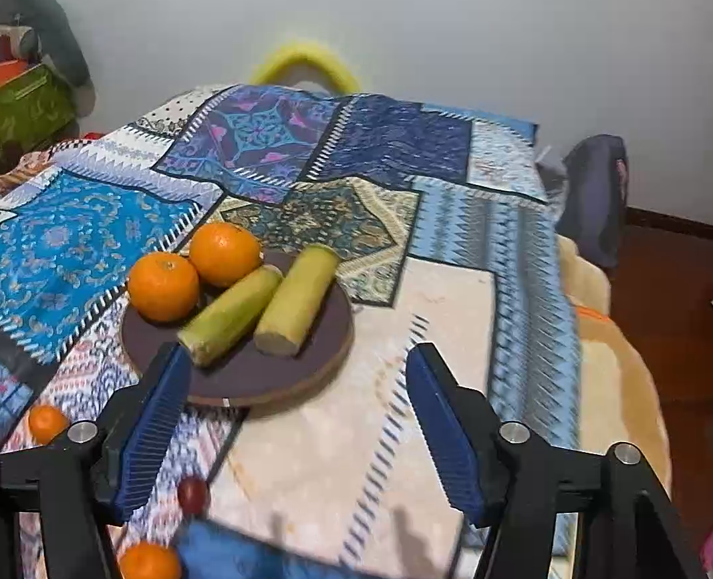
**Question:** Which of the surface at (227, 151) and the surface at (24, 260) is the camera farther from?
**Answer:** The surface at (227, 151)

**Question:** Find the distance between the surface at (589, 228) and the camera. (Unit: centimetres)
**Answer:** Approx. 120.4 centimeters

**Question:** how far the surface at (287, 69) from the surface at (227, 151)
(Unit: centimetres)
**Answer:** Approx. 87.5 centimeters

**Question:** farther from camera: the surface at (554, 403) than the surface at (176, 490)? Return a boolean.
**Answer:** True

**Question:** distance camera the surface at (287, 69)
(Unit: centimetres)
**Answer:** Approx. 121.3 centimeters

